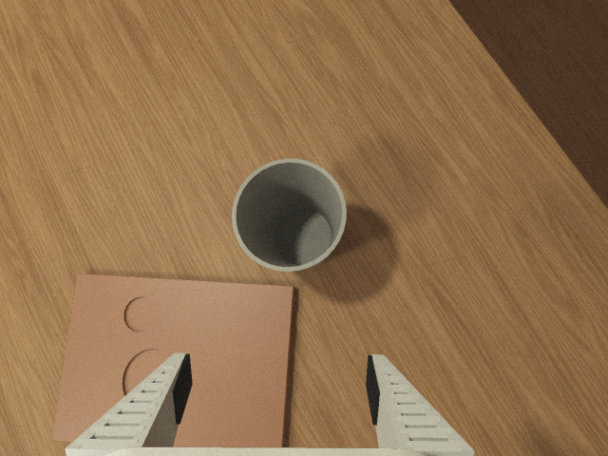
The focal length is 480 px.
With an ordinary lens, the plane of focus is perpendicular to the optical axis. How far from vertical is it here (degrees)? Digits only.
77

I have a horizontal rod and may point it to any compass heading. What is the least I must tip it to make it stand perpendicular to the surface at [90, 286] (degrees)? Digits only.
90

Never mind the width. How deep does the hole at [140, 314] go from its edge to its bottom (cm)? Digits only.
0.3

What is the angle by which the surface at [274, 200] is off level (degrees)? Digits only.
83

